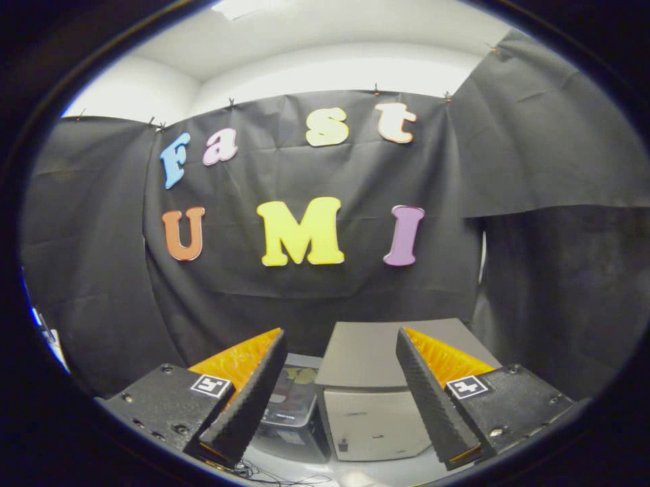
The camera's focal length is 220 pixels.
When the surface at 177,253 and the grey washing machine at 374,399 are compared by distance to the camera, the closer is the grey washing machine at 374,399.
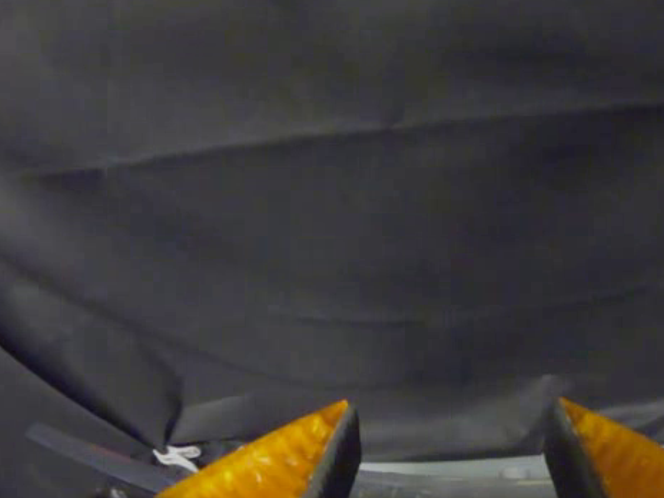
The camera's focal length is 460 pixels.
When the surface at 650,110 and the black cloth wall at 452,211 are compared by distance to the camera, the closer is the surface at 650,110.
